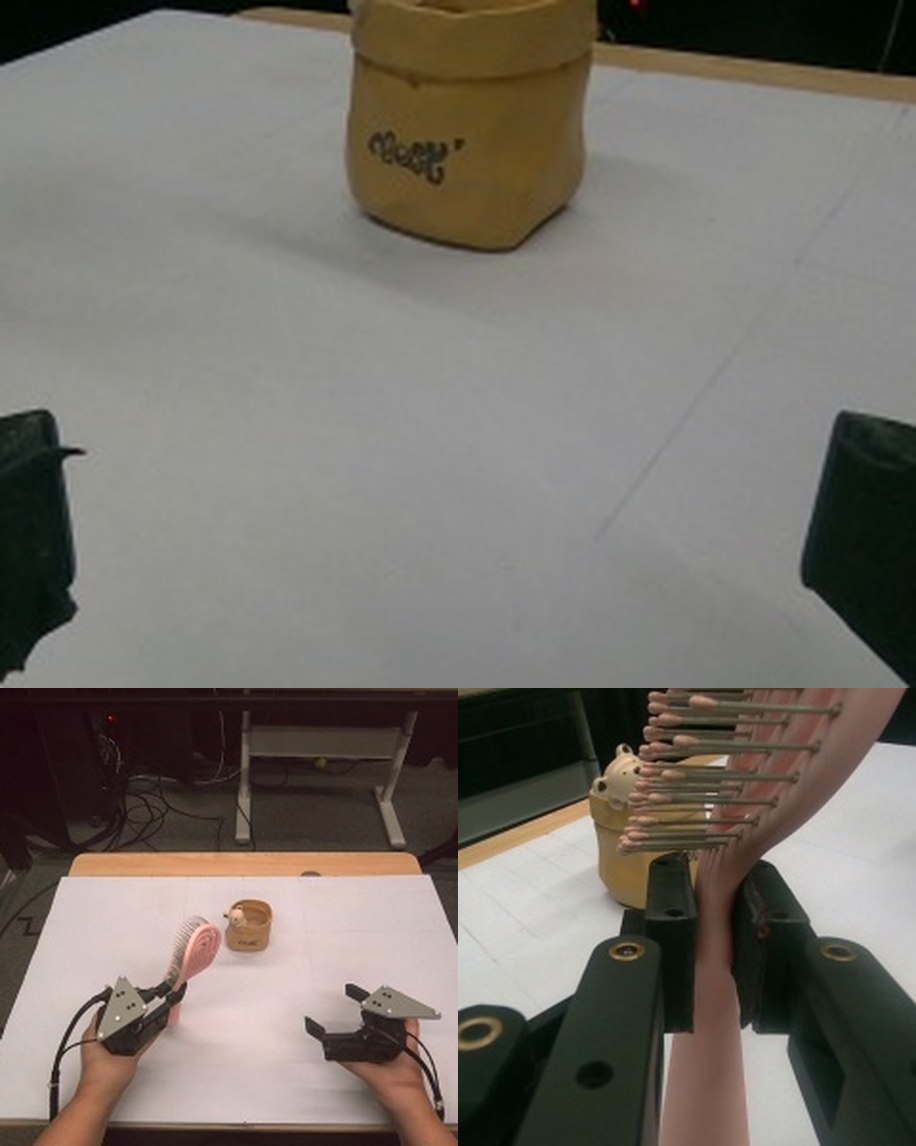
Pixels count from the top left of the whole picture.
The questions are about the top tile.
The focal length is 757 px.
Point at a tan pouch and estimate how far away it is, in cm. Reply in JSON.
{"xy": [470, 116], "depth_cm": 22.9}
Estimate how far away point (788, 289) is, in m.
0.226
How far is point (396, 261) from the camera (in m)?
0.261
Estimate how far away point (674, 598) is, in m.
0.150
